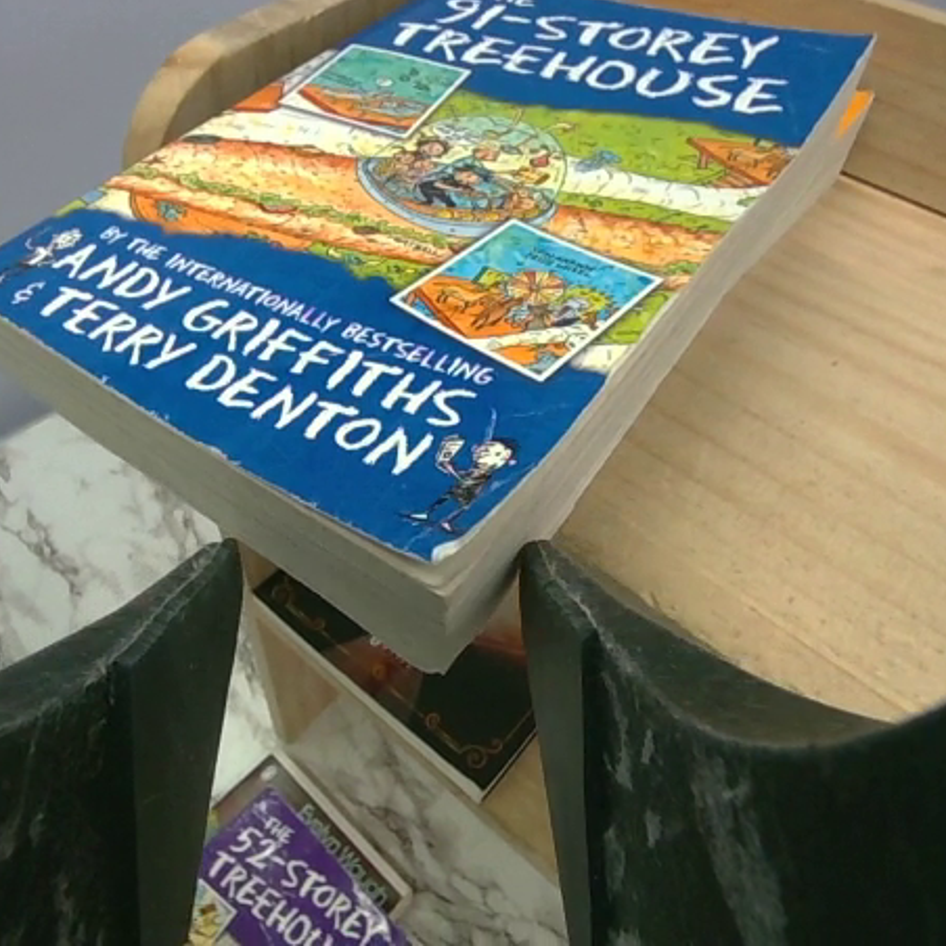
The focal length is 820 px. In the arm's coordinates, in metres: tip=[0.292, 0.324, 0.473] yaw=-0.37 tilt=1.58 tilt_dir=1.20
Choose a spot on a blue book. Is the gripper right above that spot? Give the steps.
Blue book: pixel (377, 308)
Spot straight below the gripper: (378, 557)
Gap right in the image ≈ -0.001 m
Gap up in the image ≈ 0.041 m
Image right, in the arm's axes = (cos(yaw), sin(yaw)) = (cos(-0.37), sin(-0.37)) = (0.932, -0.362)
Image up, in the arm's axes = (-sin(yaw), cos(yaw)) = (0.362, 0.932)
Move = gap right × image right + gap up × image up = -0.001 × (0.932, -0.362) + 0.041 × (0.362, 0.932) = (0.014, 0.039) m
Target = tip + move = (0.292, 0.324) + (0.014, 0.039) = (0.306, 0.363) m
Distance to move = √(0.014² + 0.039²) = 0.041 m
Lined up (within 0.02 m)? 0.041 ≥ 0.02, so no
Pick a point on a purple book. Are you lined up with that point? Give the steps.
Purple book: pixel (275, 888)
Spot straight below the gripper: (378, 557)
Gap right in the image ≈ -0.057 m
Gap up in the image ≈ 0.036 m (measured parallel to the ground, though from here the point appears below the landing spot)
Image right, in the arm's axes = (cos(yaw), sin(yaw)) = (cos(-0.37), sin(-0.37)) = (0.932, -0.362)
Image up, in the arm's axes = (-sin(yaw), cos(yaw)) = (0.362, 0.932)
Move = gap right × image right + gap up × image up = -0.057 × (0.932, -0.362) + 0.036 × (0.362, 0.932) = (-0.040, 0.054) m
Target = tip + move = (0.292, 0.324) + (-0.040, 0.054) = (0.252, 0.378) m
Distance to move = √((-0.040)² + 0.054²) = 0.067 m
Lined up (within 0.02 m)? 0.067 ≥ 0.02, so no
